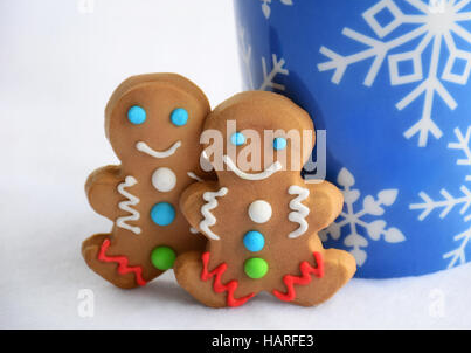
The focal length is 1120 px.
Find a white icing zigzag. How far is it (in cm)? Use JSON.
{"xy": [129, 206], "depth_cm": 34.0}
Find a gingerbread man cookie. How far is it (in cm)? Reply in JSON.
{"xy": [261, 213], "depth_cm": 32.7}
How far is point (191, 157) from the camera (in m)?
0.336
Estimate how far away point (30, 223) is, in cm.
39.7
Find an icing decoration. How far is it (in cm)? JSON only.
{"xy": [253, 177], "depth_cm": 32.5}
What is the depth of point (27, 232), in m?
0.389
